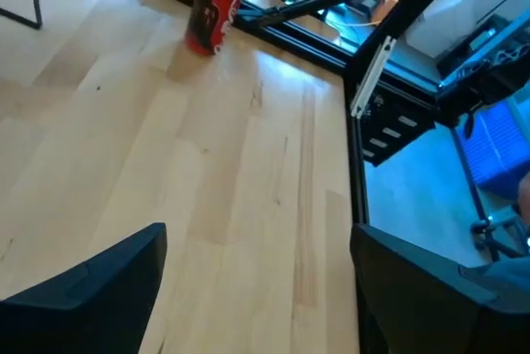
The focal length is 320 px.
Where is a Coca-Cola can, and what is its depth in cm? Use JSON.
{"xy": [200, 39], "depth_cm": 50.4}
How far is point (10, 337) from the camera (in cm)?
4.2
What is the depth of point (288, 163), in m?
0.478
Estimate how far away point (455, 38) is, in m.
2.979
